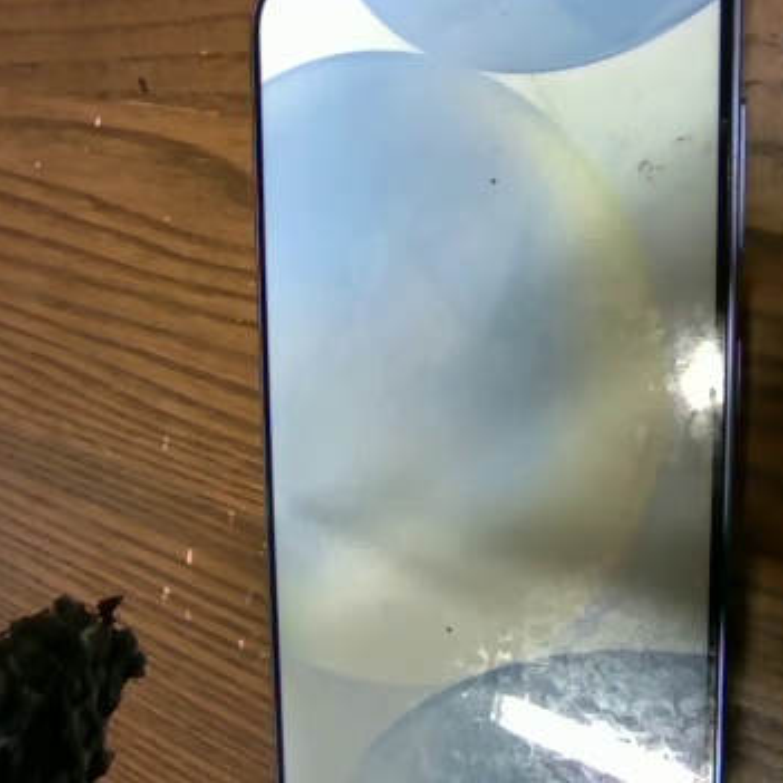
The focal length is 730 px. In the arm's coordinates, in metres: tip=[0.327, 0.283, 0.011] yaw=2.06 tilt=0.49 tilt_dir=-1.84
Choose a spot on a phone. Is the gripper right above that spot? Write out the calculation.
Phone: at (500, 117)
Going straight down, the gripper lands at: (517, 588)
Gap right in the picture ≈ -0.004 m
Gap up in the picture ≈ 0.072 m
Picture right, in the arm's axes = (cos(yaw), sin(yaw)) = (cos(2.06), sin(2.06)) = (-0.470, 0.883)
Picture up, in the arm's axes = (-sin(yaw), cos(yaw)) = (-0.883, -0.470)
Move = gap right * picture right + gap up * picture up = -0.004 * (-0.470, 0.883) + 0.072 * (-0.883, -0.470) = (-0.062, -0.037) m
Goal = tip + move = (0.327, 0.283) + (-0.062, -0.037) = (0.265, 0.246) m
Length of the move = sqrt((-0.062)^2 + (-0.037)^2) = 0.072 m
Lined up (within 0.02 m)? 0.072 >= 0.02, so no
